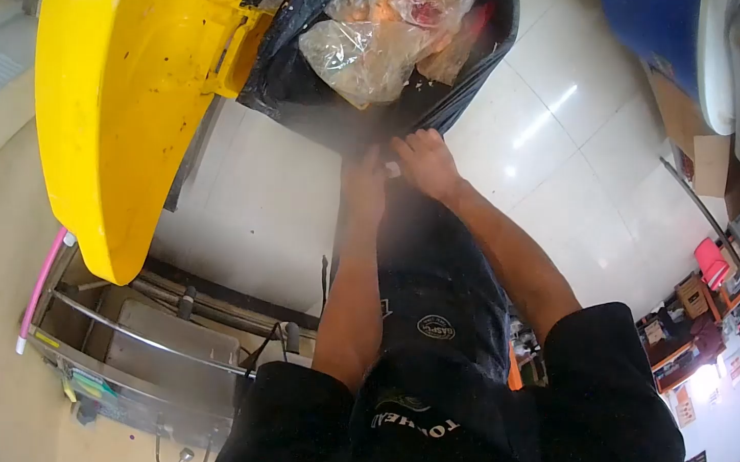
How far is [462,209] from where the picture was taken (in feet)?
1.447

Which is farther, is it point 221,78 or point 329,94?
point 329,94

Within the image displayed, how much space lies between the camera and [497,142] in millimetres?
1092

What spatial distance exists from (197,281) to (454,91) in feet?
5.208

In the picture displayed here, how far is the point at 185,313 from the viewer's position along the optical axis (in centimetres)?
109.4

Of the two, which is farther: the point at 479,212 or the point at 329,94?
the point at 329,94

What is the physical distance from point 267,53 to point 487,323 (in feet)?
1.711

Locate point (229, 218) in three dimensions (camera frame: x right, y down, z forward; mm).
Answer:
(-631, -53, 1318)

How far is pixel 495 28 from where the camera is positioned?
380 mm

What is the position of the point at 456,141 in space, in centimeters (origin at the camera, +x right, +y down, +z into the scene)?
(31.6, -32.6, 109.3)

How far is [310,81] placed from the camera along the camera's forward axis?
51.1 centimetres

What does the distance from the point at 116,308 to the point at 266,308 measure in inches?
34.10

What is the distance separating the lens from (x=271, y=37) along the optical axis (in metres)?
0.356

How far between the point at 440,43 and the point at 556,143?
36.35 inches

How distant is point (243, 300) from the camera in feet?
5.253

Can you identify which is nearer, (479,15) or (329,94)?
(479,15)

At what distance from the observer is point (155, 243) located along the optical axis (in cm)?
130.8

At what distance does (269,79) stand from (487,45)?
1.128ft

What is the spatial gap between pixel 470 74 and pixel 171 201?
93.5cm

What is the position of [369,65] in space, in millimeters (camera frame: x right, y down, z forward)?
(0, -300, 516)

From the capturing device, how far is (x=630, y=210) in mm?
1420
